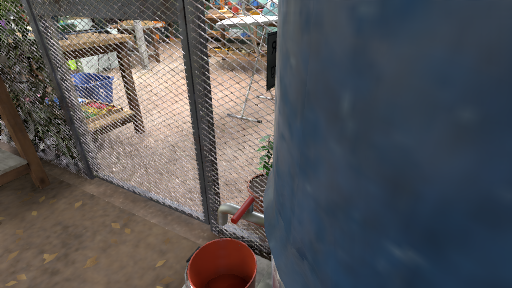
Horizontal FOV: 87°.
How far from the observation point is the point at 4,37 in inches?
58.25

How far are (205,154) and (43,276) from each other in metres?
0.88

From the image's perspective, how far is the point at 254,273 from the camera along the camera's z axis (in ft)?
1.99

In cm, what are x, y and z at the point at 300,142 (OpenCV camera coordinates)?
(2.9, -0.1, 17.4)

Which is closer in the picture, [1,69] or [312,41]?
[312,41]

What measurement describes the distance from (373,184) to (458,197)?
0.03 metres

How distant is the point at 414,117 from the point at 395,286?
8.4 cm

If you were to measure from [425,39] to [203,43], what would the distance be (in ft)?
3.04

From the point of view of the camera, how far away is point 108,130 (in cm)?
207.5

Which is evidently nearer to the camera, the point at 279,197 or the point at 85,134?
the point at 279,197

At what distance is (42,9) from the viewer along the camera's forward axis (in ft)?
4.08

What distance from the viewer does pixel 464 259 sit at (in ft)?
0.32

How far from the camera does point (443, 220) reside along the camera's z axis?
0.10 meters

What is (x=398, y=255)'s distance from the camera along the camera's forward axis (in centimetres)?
12.2

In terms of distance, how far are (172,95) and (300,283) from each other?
3.28 m

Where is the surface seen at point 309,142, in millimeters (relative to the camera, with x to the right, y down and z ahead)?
(32, -1, 163)

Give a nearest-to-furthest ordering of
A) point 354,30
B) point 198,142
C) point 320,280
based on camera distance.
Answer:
point 354,30 → point 320,280 → point 198,142

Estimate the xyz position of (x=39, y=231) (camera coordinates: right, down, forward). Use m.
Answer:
(-1.113, 0.450, 1.381)

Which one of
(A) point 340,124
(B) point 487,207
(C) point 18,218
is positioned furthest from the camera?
(C) point 18,218

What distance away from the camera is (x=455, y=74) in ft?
0.28

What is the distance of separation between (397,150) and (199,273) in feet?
2.27

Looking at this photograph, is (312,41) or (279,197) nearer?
(312,41)

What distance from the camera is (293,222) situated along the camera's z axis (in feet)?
0.68
